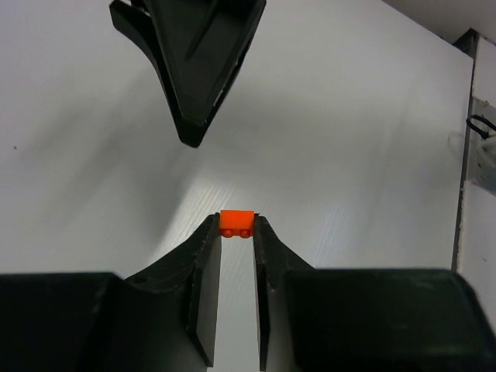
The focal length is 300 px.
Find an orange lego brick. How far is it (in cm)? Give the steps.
Location: (236, 222)
Opposite edges: (236, 235), (237, 210)
Size in the image = sqrt((237 - 236)^2 + (235 - 210)^2) = 25 px
Actual size ≈ 1.2 cm
Distance = focal length * actual size / size in the image = 300 * 1.2 / 25 = 14.4 cm
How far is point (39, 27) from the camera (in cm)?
37.8
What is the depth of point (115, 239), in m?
0.311
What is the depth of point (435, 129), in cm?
52.1
